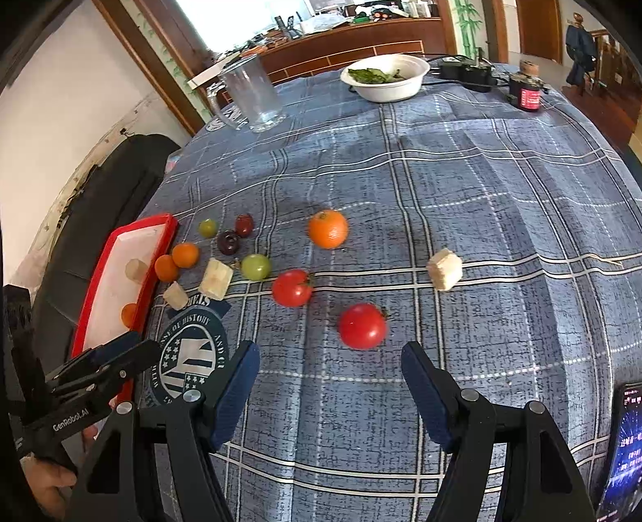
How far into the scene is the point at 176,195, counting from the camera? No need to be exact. The point at 176,195 is at a depth of 17 inches.
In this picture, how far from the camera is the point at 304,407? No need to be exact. The point at 304,407 sits 6 inches from the camera.
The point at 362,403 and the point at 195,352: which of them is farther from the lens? Of the pair the point at 362,403 and the point at 195,352, the one farther out is the point at 195,352.
